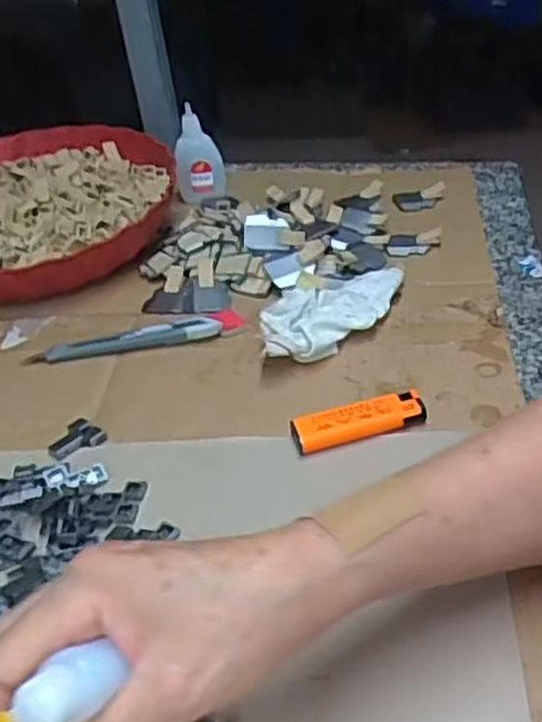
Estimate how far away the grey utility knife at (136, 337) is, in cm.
54.0
